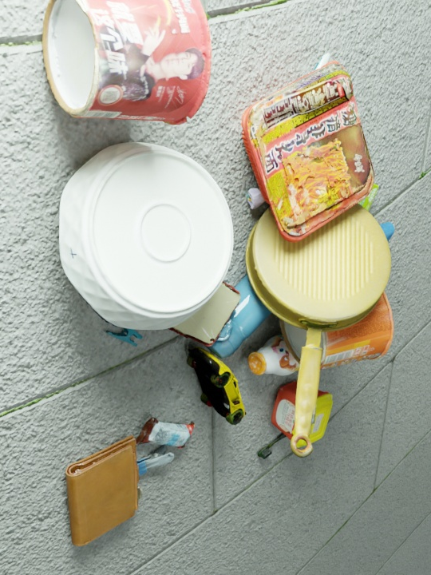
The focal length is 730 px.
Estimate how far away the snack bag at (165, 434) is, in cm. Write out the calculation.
Edges: (141, 430), (191, 434)
Physical size ≈ 7.1 cm
Size in pixels = √((191 - 141)² + (434 - 430)²) = 50 px
Depth = focal length × physical size / size in pixels = 730 × 7.1 / 50 = 103.7 cm
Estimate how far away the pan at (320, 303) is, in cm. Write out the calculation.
Edges: (254, 226), (310, 454)
Physical size ≈ 31.1 cm
Size in pixels = √((310 - 254)² + (454 - 226)²) = 235 px
Depth = focal length × physical size / size in pixels = 730 × 31.1 / 235 = 96.6 cm
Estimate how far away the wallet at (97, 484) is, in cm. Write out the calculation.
Edges: (132, 436), (74, 545)
Physical size ≈ 16.4 cm
Size in pixels = √((132 - 74)² + (545 - 436)²) = 123 px
Depth = focal length × physical size / size in pixels = 730 × 16.4 / 123 = 97.3 cm
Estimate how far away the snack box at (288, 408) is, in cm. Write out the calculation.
Edges: (273, 404), (328, 420)
Physical size ≈ 9.6 cm
Size in pixels = √((328 - 273)² + (420 - 404)²) = 57 px
Depth = focal length × physical size / size in pixels = 730 × 9.6 / 57 = 122.9 cm
